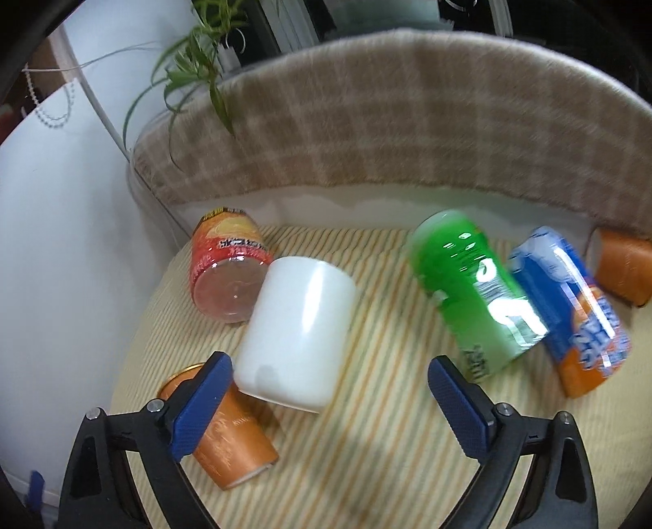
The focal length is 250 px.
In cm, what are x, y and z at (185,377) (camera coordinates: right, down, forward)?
(-10.1, 6.8, 14.8)

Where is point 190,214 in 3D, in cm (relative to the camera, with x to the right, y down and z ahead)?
(-22.5, -10.9, 35.5)

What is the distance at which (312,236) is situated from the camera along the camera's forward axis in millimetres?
291

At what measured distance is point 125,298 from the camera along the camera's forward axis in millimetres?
322

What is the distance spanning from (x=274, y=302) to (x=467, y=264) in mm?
130

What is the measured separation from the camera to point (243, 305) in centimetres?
23.1

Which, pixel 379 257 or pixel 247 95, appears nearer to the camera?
pixel 247 95

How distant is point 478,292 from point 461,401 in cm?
8.1

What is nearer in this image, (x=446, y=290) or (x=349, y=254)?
(x=446, y=290)

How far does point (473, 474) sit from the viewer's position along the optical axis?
0.367ft

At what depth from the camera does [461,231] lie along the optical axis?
15.6 centimetres

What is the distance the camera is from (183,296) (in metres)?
0.30

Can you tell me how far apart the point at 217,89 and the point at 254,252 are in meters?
0.16

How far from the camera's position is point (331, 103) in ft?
0.53

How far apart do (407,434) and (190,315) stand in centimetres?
26.8

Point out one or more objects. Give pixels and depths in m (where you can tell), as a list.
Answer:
- red can [228, 268]: 0.196 m
- orange paper cup [228, 440]: 0.128 m
- green can [475, 293]: 0.135 m
- blue-orange can [571, 309]
- white cup [300, 331]: 0.151 m
- striped cloth [387, 460]: 0.139 m

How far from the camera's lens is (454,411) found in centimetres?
7.9

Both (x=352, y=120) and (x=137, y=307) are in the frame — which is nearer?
(x=352, y=120)
